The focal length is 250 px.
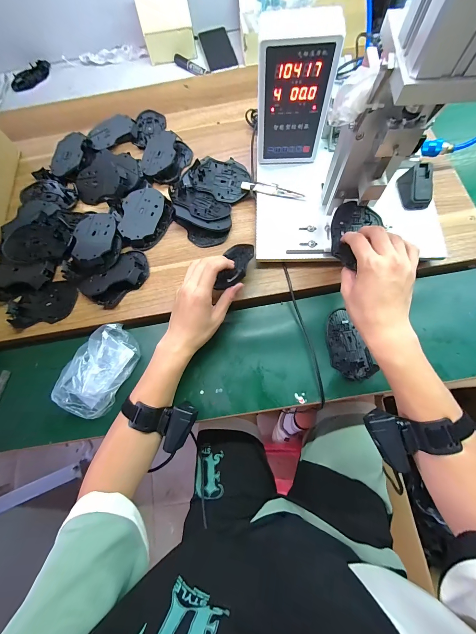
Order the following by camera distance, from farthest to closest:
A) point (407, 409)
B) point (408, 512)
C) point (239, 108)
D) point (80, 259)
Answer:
point (408, 512)
point (239, 108)
point (80, 259)
point (407, 409)

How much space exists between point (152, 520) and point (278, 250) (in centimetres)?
111.2

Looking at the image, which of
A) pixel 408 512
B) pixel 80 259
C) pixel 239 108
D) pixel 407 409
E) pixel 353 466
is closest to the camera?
pixel 407 409

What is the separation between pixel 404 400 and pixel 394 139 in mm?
290

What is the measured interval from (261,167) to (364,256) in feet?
1.02

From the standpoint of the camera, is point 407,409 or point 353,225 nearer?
point 407,409

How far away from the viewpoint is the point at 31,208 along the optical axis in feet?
1.58

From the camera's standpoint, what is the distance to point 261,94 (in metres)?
0.38

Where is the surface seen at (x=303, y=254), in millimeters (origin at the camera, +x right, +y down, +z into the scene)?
(108, -104, 416)

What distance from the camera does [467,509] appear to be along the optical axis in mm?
273

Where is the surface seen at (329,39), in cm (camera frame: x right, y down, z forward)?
(11.6, -35.2, 32.1)

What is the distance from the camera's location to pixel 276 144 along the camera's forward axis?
44.9cm

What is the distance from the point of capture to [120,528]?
30.9 centimetres

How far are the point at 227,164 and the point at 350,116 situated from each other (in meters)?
0.28

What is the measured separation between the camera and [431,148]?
44.6 centimetres

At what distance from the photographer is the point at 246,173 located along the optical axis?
0.48 m

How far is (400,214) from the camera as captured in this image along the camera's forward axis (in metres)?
0.43

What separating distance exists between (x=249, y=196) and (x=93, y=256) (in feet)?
1.00

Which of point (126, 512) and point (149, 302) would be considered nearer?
point (126, 512)

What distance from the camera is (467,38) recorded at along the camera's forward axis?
0.574 feet

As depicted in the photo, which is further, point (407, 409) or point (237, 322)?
point (237, 322)

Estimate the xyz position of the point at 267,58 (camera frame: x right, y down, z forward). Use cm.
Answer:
(4.0, -34.8, 34.1)

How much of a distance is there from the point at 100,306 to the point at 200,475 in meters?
0.38
